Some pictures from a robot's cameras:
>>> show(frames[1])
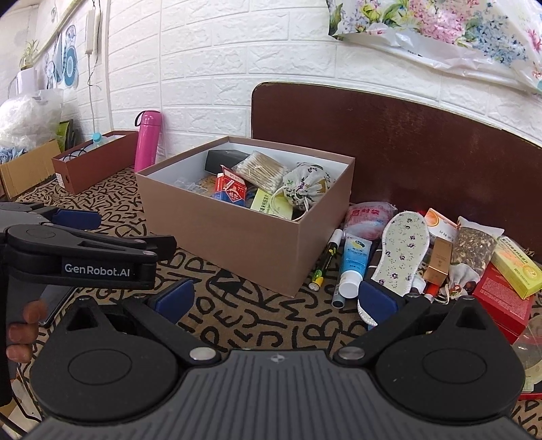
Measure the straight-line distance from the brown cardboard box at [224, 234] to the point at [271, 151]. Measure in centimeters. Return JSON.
{"answer_cm": 26.7}

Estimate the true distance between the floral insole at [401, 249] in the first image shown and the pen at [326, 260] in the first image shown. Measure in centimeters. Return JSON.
{"answer_cm": 11.1}

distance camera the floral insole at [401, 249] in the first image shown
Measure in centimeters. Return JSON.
{"answer_cm": 32.6}

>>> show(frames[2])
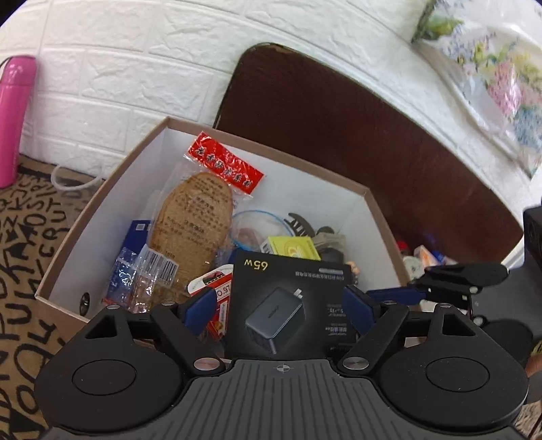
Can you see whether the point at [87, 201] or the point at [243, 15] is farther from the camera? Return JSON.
{"answer": "point at [87, 201]"}

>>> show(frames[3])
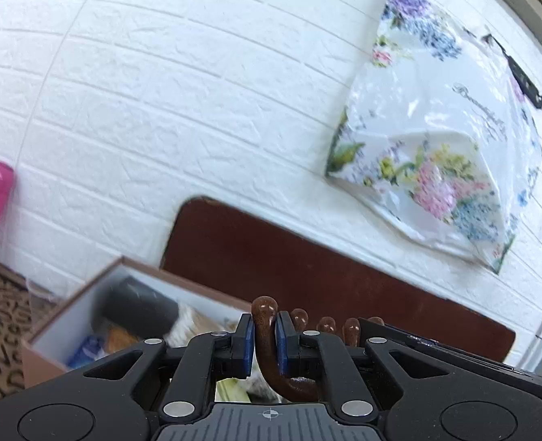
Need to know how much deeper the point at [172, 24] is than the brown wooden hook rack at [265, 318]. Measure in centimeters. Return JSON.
{"answer_cm": 25.7}

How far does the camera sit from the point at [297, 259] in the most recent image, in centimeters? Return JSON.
{"answer_cm": 46.2}

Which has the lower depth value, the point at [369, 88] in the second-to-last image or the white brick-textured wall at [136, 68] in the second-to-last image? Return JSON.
{"answer": "white brick-textured wall at [136, 68] in the second-to-last image"}

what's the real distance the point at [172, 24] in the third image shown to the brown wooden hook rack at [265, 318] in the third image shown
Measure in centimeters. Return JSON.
{"answer_cm": 46.9}

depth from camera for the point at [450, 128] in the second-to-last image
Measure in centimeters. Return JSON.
{"answer_cm": 32.6}

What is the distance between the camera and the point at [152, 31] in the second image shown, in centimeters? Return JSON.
{"answer_cm": 20.0}

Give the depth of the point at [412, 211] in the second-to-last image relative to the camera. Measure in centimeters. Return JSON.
{"answer_cm": 41.7}

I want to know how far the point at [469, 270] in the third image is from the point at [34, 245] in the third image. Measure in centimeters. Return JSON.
{"answer_cm": 85.2}

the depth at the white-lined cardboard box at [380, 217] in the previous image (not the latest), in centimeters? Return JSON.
{"answer_cm": 31.8}

